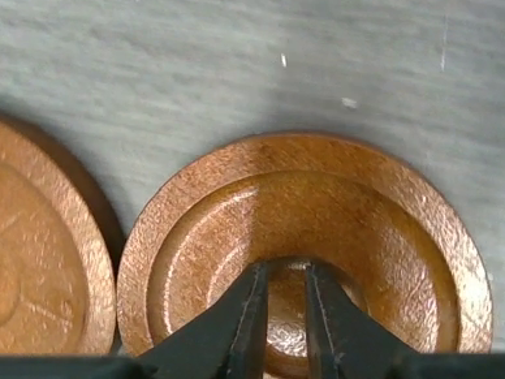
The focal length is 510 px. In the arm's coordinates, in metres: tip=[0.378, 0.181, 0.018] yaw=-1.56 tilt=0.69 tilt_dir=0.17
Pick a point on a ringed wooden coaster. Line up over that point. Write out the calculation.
Ringed wooden coaster: pixel (289, 199)
Where the gripper would land: (284, 274)
Error right in the image ~ 0.001 m
Error up in the image ~ 0.022 m
Image right, in the arm's axes = (cos(yaw), sin(yaw)) = (cos(-1.56), sin(-1.56)) = (0.011, -1.000)
Image up, in the arm's axes = (-sin(yaw), cos(yaw)) = (1.000, 0.011)
Move = error right * image right + error up * image up = 0.001 * (0.011, -1.000) + 0.022 * (1.000, 0.011) = (0.022, -0.001) m
Goal = tip + move = (0.378, 0.181) + (0.022, -0.001) = (0.400, 0.180) m
Length of the move = sqrt(0.022**2 + (-0.001)**2) = 0.022 m
Lined up already (within 0.02 m)? 0.022 >= 0.02, so no
